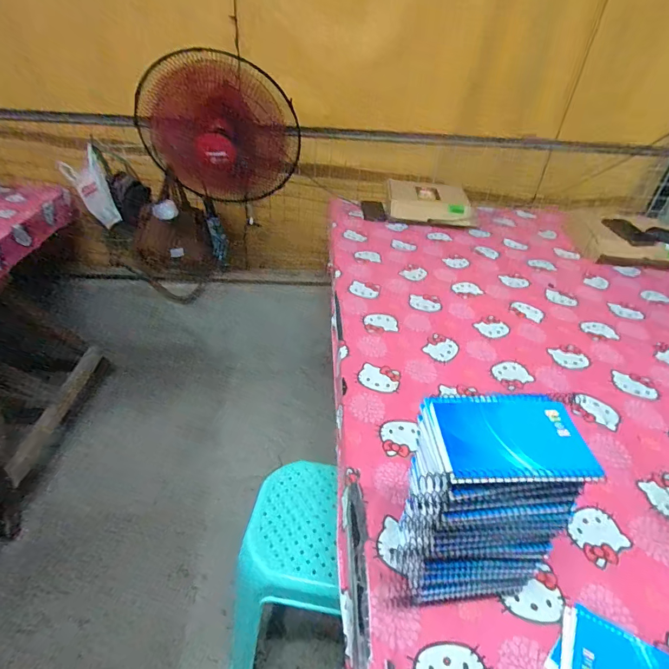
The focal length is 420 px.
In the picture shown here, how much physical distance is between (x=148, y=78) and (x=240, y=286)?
0.912 metres

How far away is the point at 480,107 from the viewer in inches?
67.51

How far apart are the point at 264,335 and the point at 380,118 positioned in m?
1.064

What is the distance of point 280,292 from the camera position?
6.235ft

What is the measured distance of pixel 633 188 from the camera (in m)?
1.653

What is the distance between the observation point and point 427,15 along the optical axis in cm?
154.7

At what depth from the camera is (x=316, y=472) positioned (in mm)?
941

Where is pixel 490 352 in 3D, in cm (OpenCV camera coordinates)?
(33.4, 3.8, 89.1)

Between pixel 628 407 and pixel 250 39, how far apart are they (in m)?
1.626

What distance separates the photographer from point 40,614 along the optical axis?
3.791 ft

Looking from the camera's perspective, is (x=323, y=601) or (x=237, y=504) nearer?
(x=323, y=601)

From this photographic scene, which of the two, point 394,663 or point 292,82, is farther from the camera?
point 292,82

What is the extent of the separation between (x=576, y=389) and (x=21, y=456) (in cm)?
153.0

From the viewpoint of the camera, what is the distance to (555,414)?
399 millimetres

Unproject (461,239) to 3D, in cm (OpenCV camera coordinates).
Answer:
(41.8, -31.3, 136.7)

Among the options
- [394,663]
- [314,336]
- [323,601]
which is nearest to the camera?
[394,663]

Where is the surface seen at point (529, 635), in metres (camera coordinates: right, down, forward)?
(0.224, 0.346, 0.477)

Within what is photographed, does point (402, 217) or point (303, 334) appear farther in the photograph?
point (303, 334)

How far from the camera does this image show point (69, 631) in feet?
3.758

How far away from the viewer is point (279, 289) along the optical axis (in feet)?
6.234

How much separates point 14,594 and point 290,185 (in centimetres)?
153.3

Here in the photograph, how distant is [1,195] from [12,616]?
129.6cm

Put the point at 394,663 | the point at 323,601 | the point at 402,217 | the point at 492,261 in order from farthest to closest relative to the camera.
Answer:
the point at 402,217 → the point at 492,261 → the point at 323,601 → the point at 394,663
